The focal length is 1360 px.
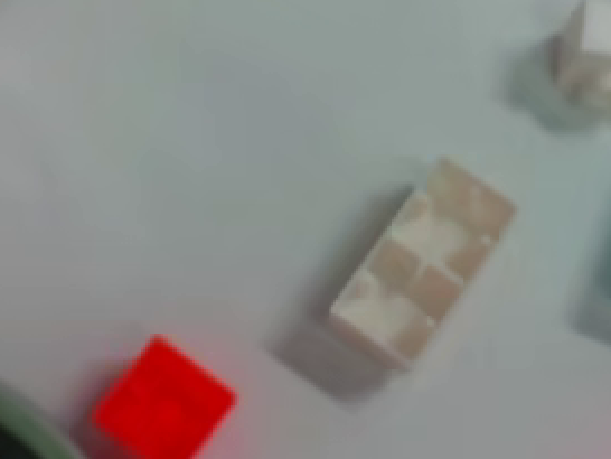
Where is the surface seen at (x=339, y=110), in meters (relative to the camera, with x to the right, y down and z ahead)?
(0.006, -0.020, 0.229)

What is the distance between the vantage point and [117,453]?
0.699ft

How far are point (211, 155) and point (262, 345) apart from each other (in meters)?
0.033

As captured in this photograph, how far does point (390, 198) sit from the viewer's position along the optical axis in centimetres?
22.6

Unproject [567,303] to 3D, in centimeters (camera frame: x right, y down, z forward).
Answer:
(4.3, 1.2, 22.4)

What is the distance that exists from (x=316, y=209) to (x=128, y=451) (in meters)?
0.049

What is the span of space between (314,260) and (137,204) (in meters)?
0.030

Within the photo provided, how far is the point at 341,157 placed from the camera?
0.227 m

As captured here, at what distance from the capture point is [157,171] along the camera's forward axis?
0.734ft

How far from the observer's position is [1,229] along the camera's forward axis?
219 millimetres

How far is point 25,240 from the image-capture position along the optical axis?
21.9 centimetres

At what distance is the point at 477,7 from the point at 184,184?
60mm

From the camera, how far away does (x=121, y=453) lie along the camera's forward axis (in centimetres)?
21.3

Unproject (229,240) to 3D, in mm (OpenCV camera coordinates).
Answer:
(-12, 2, 222)

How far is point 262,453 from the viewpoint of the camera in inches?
8.43

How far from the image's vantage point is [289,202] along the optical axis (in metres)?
0.224
